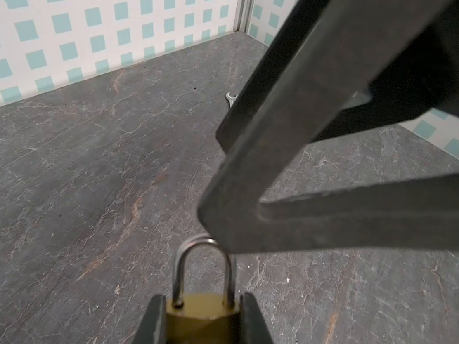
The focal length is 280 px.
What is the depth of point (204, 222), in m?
0.067
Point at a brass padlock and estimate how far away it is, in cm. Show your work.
Position in the image: (200, 313)
Edges: (166, 309), (238, 309)
Size in the image = 238 − 166 = 72 px
True size ≈ 2.2 cm
Distance = focal length × true size ÷ size in the image = 280 × 2.2 ÷ 72 = 8.6 cm
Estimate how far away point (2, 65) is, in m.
0.481
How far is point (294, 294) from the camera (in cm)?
31.6
